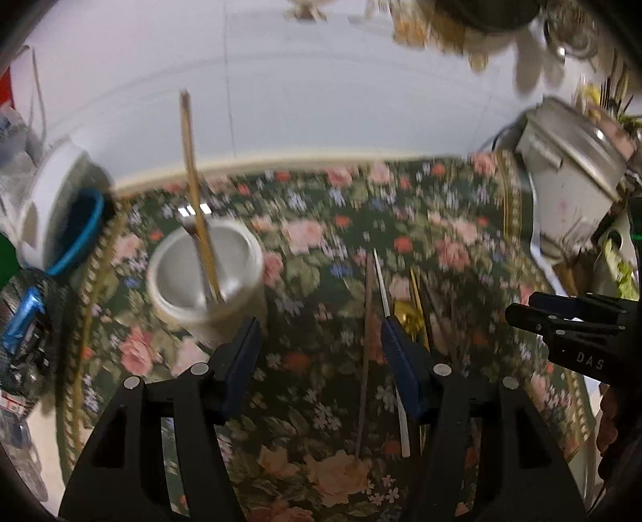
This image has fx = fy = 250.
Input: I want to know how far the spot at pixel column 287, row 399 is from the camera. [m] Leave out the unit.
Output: 0.19
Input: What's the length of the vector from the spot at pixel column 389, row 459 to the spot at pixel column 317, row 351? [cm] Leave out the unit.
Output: 13
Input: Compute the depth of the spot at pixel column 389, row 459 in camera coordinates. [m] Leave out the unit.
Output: 0.16
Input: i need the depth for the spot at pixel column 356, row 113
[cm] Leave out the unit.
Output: 32
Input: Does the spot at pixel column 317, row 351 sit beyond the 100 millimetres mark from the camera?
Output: yes
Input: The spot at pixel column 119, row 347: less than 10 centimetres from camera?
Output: no
